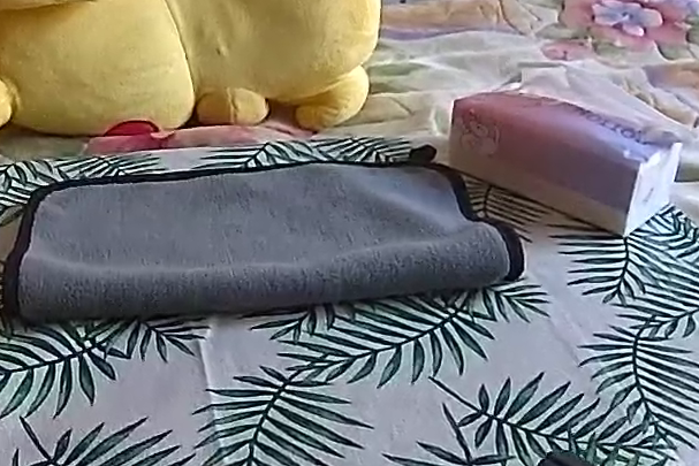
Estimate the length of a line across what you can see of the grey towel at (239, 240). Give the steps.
Actual size ≈ 28.8 cm
Opposite edges: (8, 259), (487, 221)
Size in the image = √((487 - 8)² + (259 - 221)²) = 481 px
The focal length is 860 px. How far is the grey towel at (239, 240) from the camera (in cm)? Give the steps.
Distance = focal length · actual size / size in the image = 860 · 28.8 / 481 = 51.5 cm
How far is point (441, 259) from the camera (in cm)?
47.9
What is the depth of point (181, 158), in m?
0.657
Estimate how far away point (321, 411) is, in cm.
39.7
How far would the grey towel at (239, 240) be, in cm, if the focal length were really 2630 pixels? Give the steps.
Distance = focal length · actual size / size in the image = 2630 · 28.8 / 481 = 157.5 cm
